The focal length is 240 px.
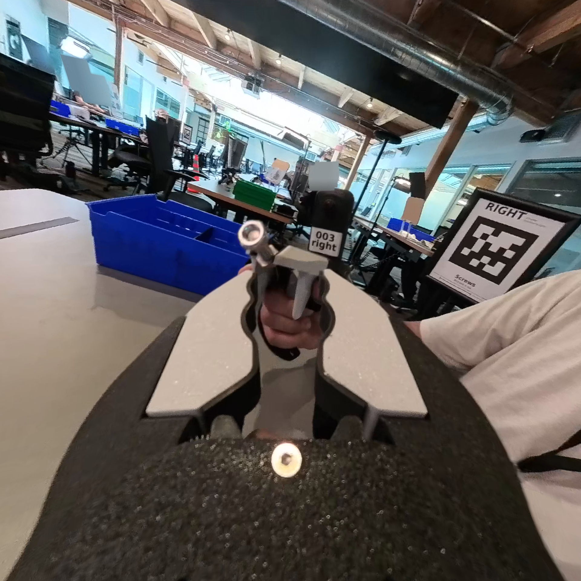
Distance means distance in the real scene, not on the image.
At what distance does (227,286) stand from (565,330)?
0.445 meters

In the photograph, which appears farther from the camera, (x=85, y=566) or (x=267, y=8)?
(x=267, y=8)

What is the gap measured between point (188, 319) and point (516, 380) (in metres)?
0.439

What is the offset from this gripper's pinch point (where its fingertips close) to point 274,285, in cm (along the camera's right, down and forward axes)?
(-1.5, 0.4, 10.8)

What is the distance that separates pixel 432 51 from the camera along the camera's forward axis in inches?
113.97

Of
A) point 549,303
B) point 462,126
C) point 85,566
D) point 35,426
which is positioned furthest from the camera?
point 462,126

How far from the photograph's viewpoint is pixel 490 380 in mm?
365

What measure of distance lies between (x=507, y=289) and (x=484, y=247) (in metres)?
0.133

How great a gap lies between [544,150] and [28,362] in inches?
208.43

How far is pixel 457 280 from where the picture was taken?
76.7cm

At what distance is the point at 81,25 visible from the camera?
16.246 ft

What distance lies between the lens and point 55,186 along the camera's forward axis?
254.9 cm

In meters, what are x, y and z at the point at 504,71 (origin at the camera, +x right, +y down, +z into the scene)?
(2.716, -2.774, 3.088)

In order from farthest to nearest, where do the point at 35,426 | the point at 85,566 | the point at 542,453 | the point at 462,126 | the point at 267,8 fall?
1. the point at 462,126
2. the point at 267,8
3. the point at 542,453
4. the point at 35,426
5. the point at 85,566

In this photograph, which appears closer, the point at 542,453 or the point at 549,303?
the point at 542,453

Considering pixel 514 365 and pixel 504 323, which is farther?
pixel 504 323

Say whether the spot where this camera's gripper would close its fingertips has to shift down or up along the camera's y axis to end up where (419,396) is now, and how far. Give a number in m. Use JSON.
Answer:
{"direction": "down", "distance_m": 0.038}

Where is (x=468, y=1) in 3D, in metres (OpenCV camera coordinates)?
(1.925, -3.131, 2.640)

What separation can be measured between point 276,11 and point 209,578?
15.451 feet

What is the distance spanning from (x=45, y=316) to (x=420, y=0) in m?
4.388

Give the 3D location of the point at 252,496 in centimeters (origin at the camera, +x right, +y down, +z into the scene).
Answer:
(-0.7, 3.7, 4.4)

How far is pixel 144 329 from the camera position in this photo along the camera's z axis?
12.78 inches

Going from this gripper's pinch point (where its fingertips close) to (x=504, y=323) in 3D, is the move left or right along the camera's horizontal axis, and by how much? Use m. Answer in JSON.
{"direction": "right", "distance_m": 0.332}

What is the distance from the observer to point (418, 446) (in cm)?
5.5

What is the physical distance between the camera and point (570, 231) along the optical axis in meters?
0.590

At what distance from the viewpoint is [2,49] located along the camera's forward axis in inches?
154.04

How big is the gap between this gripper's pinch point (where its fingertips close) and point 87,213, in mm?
683
